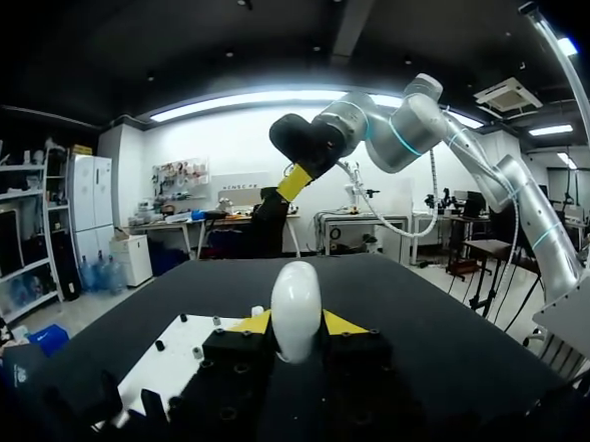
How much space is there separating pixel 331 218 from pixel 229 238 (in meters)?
1.228

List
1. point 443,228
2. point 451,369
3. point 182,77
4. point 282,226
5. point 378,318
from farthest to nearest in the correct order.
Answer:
point 443,228 → point 182,77 → point 282,226 → point 378,318 → point 451,369

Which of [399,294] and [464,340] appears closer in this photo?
[464,340]

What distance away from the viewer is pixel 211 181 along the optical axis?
3.053 m

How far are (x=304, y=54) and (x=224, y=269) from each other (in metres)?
3.070

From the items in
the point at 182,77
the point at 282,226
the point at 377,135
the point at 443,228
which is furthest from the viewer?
the point at 443,228

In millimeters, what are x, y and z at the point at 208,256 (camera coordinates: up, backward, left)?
(-458, -2606, 1140)

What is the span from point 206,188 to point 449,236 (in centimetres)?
418.8

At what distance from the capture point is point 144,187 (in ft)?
10.056

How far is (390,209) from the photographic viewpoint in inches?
116.89

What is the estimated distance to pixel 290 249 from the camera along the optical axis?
3.137 metres

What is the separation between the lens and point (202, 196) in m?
3.061

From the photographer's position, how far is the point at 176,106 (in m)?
2.596

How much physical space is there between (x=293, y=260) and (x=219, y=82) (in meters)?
3.088

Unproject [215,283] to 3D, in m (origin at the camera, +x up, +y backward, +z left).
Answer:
(-0.149, -0.469, 0.192)

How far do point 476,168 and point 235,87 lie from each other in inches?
123.28

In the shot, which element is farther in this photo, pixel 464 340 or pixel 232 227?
pixel 232 227

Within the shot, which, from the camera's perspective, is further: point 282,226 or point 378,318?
point 282,226

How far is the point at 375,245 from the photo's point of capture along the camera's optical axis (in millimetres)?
3089

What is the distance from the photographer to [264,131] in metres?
3.042

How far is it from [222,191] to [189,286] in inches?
110.66

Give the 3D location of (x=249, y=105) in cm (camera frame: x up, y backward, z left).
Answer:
(187.2, -299.5, 73.0)

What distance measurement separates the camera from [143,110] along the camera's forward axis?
2528mm
